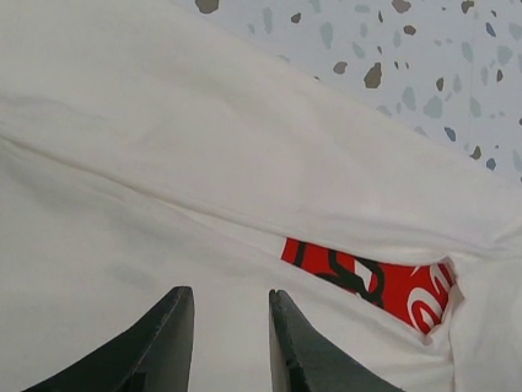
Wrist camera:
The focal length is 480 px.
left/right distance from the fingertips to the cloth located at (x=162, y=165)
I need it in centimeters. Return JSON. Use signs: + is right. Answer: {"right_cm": -4.7}
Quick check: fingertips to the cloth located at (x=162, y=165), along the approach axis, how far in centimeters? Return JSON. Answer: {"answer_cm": 13.4}
